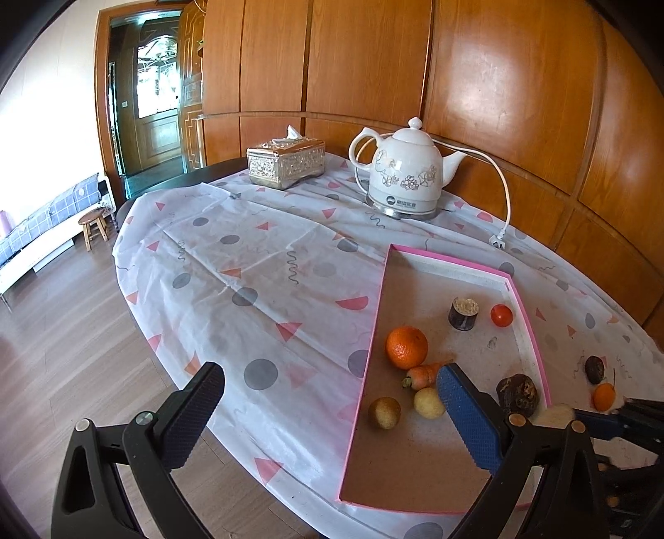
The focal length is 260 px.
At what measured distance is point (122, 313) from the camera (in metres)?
0.904

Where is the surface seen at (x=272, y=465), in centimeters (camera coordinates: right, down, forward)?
(-4.7, 14.5, 16.9)

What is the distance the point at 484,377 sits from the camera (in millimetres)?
213

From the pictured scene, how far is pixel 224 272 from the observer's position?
0.312m

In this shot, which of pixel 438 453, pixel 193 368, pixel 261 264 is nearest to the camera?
pixel 438 453

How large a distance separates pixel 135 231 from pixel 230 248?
0.754 feet

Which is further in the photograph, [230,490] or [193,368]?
[230,490]

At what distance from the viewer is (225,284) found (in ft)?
0.971

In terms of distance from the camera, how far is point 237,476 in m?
0.542

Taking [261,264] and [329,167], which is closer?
[261,264]

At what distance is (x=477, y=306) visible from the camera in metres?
0.253

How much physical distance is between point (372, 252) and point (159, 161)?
4358 mm

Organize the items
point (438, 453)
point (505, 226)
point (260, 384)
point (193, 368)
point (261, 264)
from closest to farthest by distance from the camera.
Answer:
1. point (438, 453)
2. point (260, 384)
3. point (193, 368)
4. point (261, 264)
5. point (505, 226)

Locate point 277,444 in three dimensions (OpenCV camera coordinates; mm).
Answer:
(-42, 126, 177)

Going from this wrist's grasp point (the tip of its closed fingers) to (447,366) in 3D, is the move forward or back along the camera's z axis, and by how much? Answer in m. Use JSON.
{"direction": "back", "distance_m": 0.029}

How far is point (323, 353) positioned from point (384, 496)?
0.139 m

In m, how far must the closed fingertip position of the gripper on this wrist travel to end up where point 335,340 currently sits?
0.117

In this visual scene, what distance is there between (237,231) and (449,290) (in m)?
0.335

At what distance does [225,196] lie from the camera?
19.81 inches

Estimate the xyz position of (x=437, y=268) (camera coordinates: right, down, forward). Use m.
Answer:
(0.147, -0.027, 0.328)

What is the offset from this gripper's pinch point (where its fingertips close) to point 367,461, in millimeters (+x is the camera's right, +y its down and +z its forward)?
(28, 94, 27)

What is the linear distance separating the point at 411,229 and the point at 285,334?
28.4cm

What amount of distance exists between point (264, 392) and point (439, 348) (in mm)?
174

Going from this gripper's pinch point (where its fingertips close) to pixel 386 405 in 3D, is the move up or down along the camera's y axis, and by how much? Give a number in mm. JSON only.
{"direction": "down", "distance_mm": 51}

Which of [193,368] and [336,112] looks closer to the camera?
[193,368]

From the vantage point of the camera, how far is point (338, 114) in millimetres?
595

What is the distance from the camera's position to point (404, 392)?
204 mm
